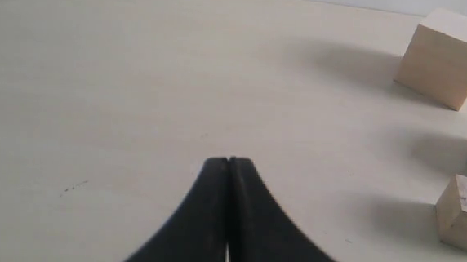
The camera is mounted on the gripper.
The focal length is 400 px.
- Looking at the image, is the small cube at (447, 54) situated on the gripper's left or right?
= right
- what's the forward distance to the small cube at (447, 54) from the fingertips along the tool axis
Measure in meters. Leave out the unit.
= 0.324
